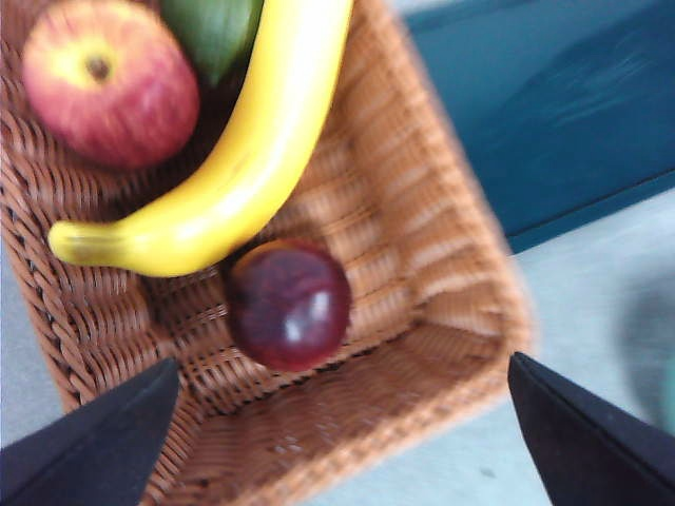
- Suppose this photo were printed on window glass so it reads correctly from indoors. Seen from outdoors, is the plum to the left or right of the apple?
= left
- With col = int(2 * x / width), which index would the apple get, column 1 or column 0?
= column 0
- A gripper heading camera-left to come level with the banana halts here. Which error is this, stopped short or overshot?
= stopped short
